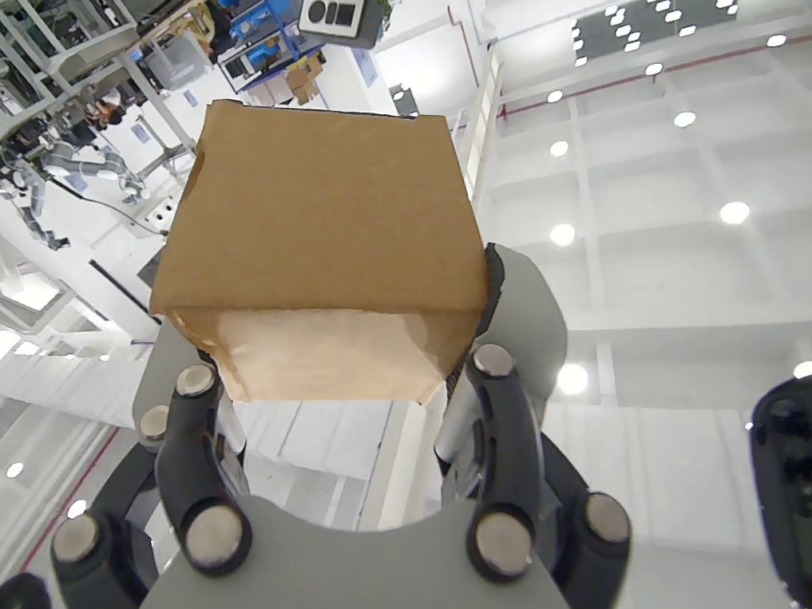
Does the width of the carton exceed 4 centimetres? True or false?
True.

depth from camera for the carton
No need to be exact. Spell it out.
Ten centimetres.

